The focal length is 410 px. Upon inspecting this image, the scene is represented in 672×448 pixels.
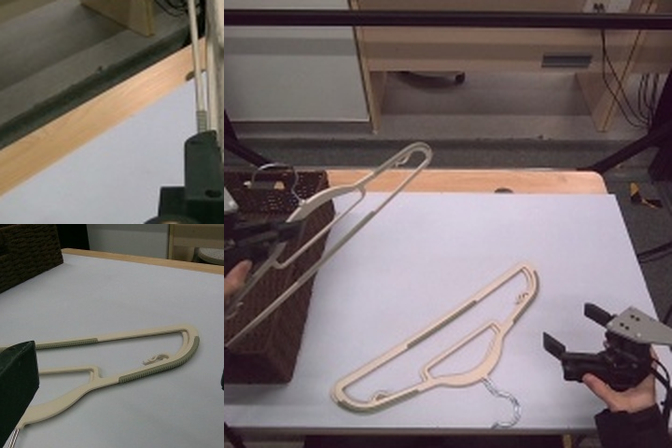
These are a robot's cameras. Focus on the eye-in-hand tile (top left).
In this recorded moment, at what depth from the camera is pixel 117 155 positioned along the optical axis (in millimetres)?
505

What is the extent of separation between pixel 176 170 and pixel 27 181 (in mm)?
175

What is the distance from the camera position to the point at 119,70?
5.711 feet

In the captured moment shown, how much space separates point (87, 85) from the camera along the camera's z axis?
169.0cm

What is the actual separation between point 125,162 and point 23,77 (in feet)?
4.542

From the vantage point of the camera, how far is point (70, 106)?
1.611 meters

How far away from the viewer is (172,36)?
1.886m

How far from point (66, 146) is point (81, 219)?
0.140 m

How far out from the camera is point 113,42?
1.922 m

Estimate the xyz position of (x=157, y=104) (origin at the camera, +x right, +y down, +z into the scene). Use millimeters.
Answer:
(64, -10, 565)

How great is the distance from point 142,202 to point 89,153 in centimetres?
10.6

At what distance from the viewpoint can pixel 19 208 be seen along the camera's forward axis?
470mm

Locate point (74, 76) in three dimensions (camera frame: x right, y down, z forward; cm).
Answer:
(-14.6, -14.5, 175.8)

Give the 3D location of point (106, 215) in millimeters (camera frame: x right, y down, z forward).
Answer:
(-5, 111, 439)

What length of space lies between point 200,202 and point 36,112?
1.567m

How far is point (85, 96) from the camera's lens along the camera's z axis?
164.3 centimetres

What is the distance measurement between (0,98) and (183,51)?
116.7cm

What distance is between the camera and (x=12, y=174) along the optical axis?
0.539m
